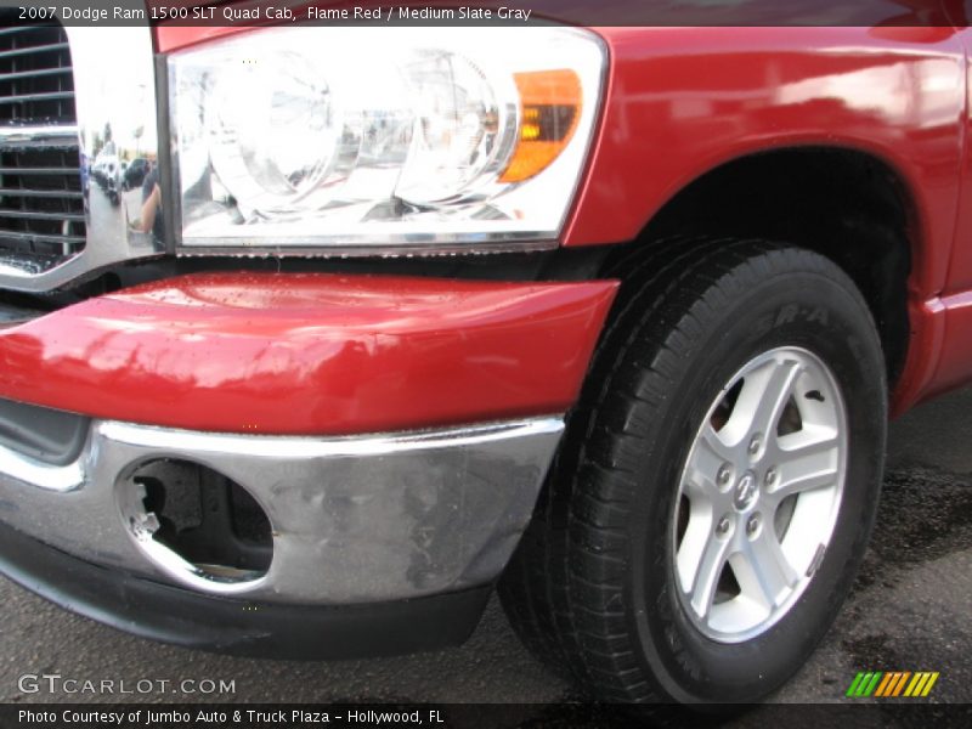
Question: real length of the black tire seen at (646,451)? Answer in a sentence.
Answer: It comes to about 0.70 m.

